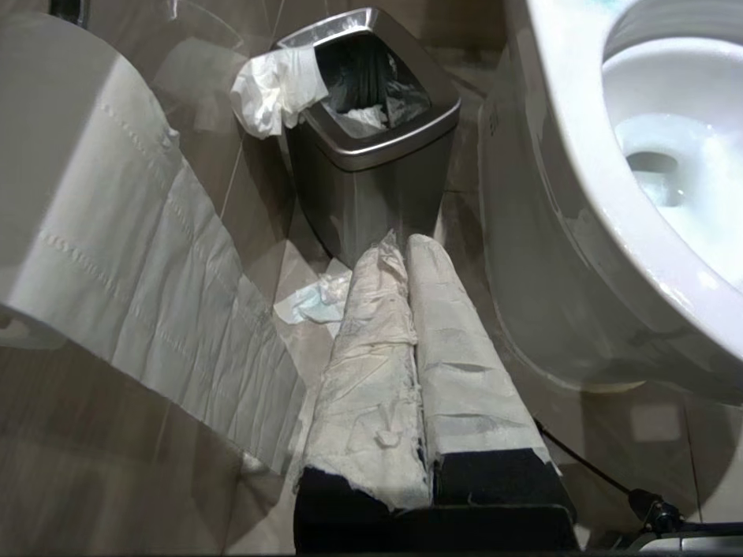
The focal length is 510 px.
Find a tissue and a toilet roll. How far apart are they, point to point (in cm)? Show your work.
Tissue: pixel (277, 88), depth ≈ 60.8 cm
Toilet roll: pixel (42, 214), depth ≈ 16.0 cm
Offset in the image plane ≈ 21.6 cm
Depth offset = 60.8 − 16.0 = 44.8 cm
Distance = √(offset in the image plane² + depth offset²) = √(21.6² + 44.8²) = 49.7 cm
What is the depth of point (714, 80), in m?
0.56
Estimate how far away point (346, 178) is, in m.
0.61
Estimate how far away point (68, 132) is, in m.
0.17
